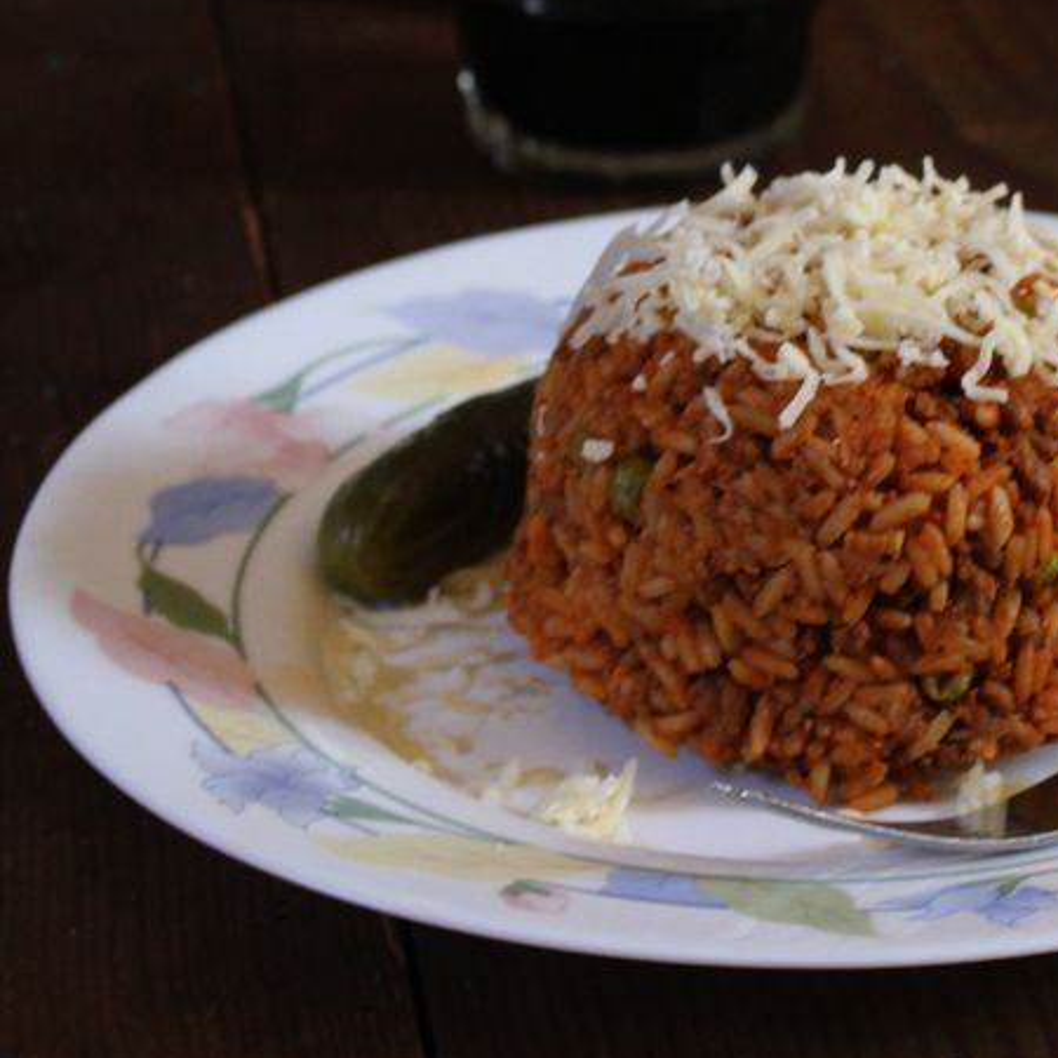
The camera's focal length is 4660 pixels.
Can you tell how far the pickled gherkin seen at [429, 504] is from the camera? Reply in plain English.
687mm, roughly.
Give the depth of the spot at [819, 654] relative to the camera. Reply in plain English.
Its depth is about 644mm.
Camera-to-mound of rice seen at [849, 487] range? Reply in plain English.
I'd estimate 643mm.
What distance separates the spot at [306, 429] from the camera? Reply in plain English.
722mm, roughly.
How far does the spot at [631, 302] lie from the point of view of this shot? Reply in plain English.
Maybe 668mm.
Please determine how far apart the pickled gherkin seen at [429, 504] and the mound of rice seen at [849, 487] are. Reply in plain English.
76mm
